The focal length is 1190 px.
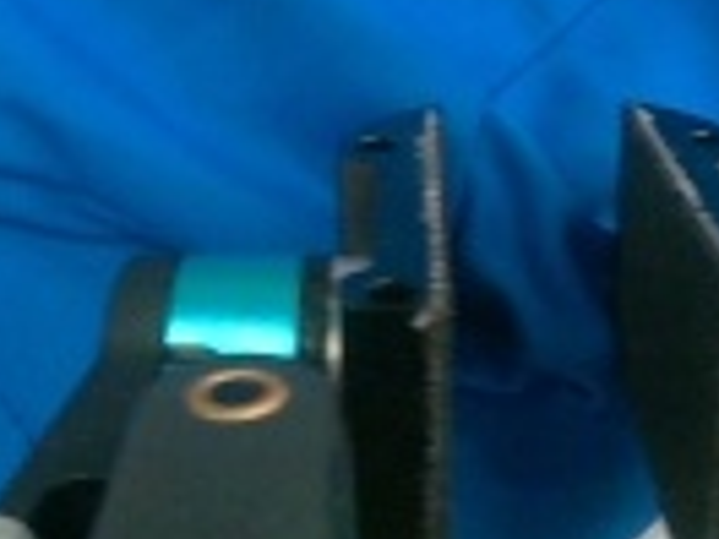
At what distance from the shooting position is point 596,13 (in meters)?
0.148

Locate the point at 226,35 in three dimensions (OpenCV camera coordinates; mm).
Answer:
(-16, -29, 144)

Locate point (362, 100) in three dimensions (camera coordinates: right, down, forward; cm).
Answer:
(0.1, -2.0, 14.1)

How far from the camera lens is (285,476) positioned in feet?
0.216

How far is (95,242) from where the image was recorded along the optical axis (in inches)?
5.54

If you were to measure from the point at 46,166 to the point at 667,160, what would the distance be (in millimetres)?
75

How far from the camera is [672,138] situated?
0.099 metres

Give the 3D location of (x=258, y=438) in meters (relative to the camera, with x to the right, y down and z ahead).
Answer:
(-0.006, 0.010, 0.069)

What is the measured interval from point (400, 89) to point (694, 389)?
6.3 centimetres

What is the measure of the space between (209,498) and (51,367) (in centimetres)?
7.5

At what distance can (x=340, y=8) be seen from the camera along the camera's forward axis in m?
0.140

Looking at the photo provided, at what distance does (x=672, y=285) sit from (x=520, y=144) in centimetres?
4.4

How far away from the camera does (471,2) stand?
0.483 ft

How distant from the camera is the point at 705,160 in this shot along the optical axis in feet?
0.314

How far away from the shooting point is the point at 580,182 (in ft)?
0.440

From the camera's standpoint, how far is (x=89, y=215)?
139 millimetres
